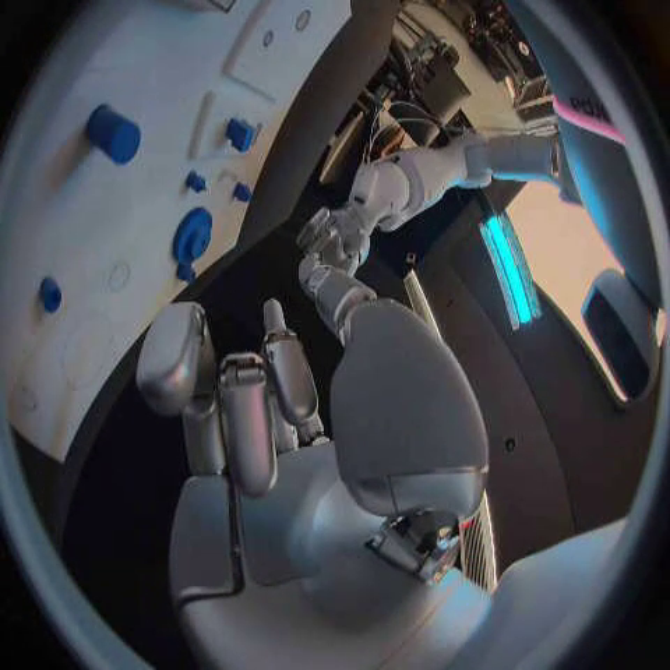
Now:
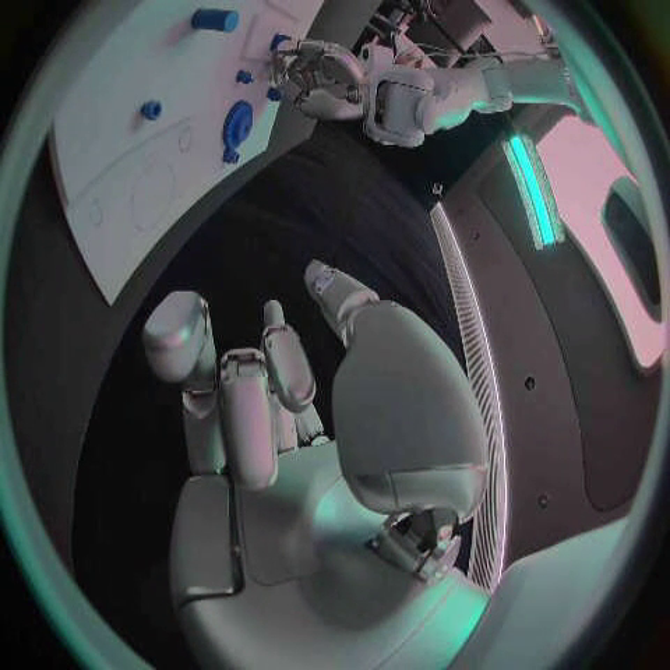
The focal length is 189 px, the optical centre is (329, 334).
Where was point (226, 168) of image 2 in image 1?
[181, 284]
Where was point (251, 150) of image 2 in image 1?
[215, 252]
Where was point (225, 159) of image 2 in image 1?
[179, 277]
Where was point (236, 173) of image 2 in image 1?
[198, 278]
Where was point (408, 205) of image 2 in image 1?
[383, 277]
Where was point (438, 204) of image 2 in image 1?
[412, 272]
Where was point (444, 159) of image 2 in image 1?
[417, 229]
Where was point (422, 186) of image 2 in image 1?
[396, 256]
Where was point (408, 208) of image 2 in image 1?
[383, 280]
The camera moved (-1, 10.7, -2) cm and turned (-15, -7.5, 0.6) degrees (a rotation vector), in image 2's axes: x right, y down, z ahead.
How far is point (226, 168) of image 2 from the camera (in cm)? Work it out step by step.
Same point in image 1: (181, 284)
Lens distortion: too large to triangulate
Depth ≈ 24.2 cm
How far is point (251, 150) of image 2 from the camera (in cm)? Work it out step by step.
Same point in image 1: (215, 252)
Lens distortion: too large to triangulate
Depth ≈ 28.4 cm
